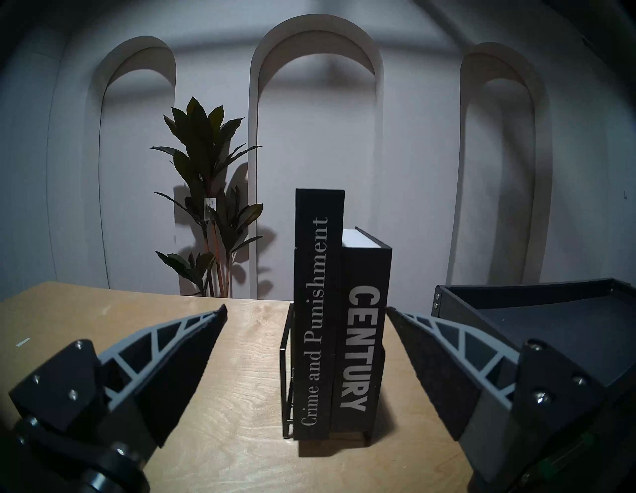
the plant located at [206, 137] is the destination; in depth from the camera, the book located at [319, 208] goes farther
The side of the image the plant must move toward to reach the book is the right.
